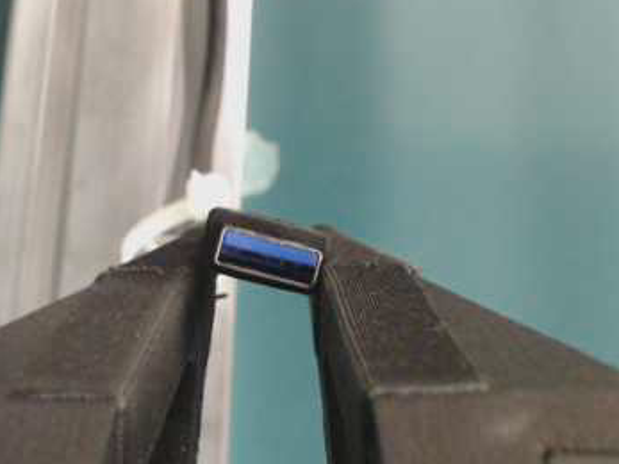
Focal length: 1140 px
From where the picture was taken, pixel x=382, y=320 is about 10.8 centimetres away.
The distance between the lens and pixel x=25, y=293 is 26.7 centimetres.
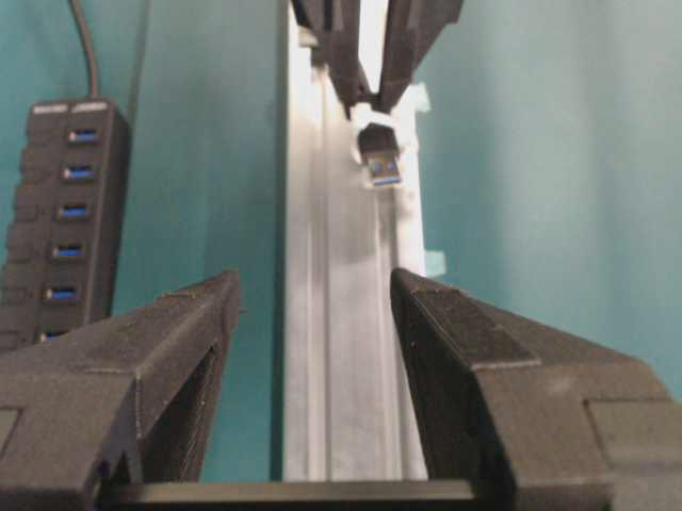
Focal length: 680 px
From where the picture was taken, pixel x=660, y=427 is about 7.4 centimetres away.
The distance between the lens and pixel x=35, y=68 is 38.1 centimetres.
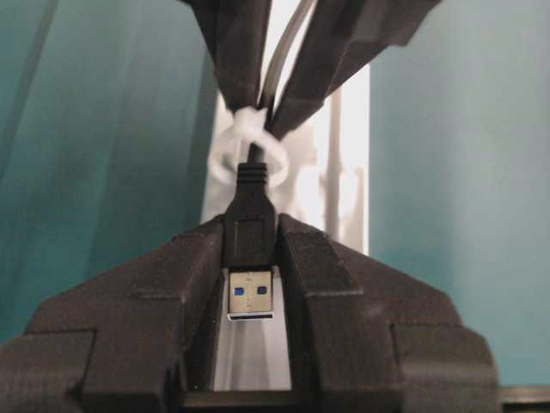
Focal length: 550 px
From where the picture was taken, pixel x=118, y=108 is about 23.7 centimetres away.
The distance between the lens and pixel x=467, y=308 is 21.3 centimetres.
